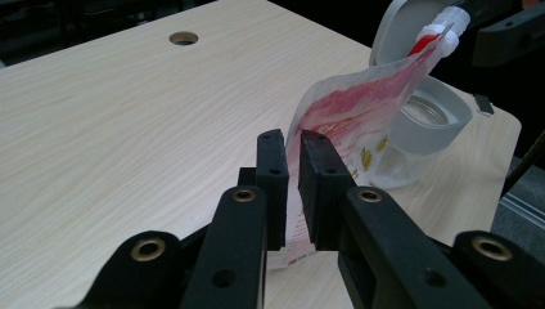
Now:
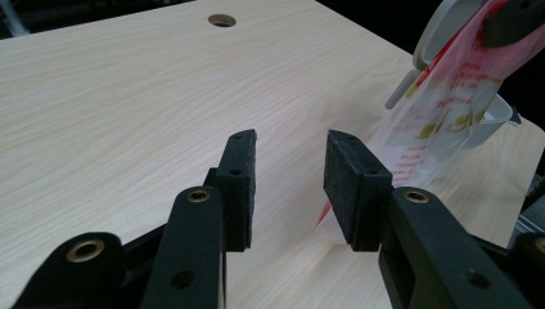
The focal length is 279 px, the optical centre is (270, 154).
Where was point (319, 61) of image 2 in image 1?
[285, 70]
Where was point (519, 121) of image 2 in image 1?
[492, 111]
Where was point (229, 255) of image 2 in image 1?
hidden
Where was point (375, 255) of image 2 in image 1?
hidden
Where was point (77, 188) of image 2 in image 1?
[28, 240]
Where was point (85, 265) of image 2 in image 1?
on the gripper
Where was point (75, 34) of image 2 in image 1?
[27, 69]
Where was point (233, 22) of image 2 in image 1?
[195, 39]
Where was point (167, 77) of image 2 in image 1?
[126, 106]
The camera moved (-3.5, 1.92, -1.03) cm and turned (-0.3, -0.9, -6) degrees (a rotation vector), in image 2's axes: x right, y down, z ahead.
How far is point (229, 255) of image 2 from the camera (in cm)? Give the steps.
In image 1: hidden, so can't triangulate
Estimated depth ~ 23.6 cm
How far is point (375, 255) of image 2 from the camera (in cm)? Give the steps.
In image 1: hidden, so can't triangulate
Estimated depth ~ 25.8 cm
